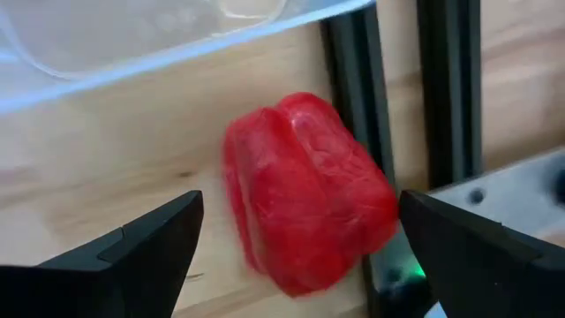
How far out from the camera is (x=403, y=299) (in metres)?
0.17

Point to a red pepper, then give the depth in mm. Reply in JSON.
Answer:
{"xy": [305, 194], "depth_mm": 104}

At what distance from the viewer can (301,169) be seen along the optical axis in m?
0.11

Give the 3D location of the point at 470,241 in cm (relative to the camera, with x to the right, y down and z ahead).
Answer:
(4.8, 2.1, 7.3)

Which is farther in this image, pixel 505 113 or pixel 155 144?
pixel 505 113

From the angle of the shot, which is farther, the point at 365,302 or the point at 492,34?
the point at 365,302

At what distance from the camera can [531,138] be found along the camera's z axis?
0.18 metres

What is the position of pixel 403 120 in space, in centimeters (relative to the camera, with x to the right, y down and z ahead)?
(7.0, -2.2, 16.4)

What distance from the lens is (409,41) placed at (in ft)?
0.50

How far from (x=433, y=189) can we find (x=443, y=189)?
0.062 ft

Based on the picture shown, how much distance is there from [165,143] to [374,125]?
110 millimetres

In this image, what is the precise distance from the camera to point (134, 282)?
6.5cm

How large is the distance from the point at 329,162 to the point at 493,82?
124 mm

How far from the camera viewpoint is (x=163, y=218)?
0.260 feet

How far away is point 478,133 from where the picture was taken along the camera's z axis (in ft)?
0.53

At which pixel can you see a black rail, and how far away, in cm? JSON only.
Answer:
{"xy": [353, 98], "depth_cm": 14.7}

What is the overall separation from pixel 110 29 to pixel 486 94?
0.662ft

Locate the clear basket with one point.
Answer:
(133,36)

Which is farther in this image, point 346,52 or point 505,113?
point 505,113

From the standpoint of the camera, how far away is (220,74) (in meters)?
0.14
